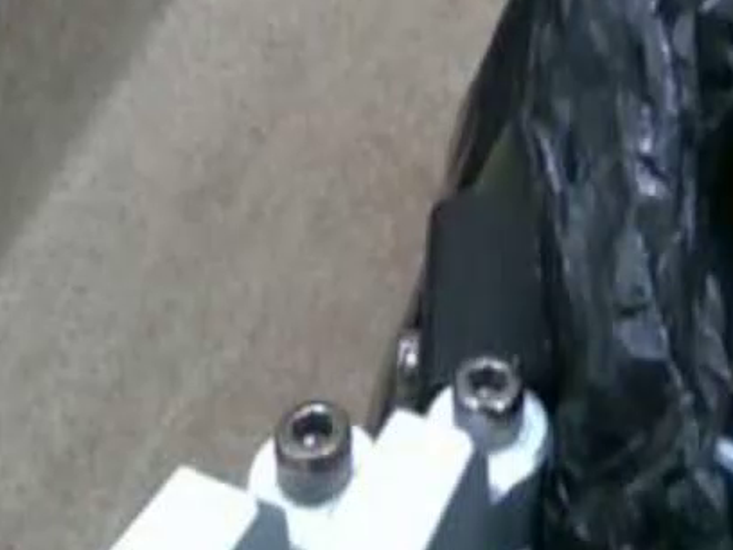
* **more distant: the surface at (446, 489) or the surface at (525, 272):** surface at (525, 272)
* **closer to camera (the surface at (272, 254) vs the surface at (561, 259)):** surface at (561, 259)
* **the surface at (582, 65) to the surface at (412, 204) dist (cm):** 39.9
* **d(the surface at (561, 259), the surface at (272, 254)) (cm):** 40.4
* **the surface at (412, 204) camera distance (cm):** 50.6
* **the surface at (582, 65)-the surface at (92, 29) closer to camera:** surface at (582, 65)
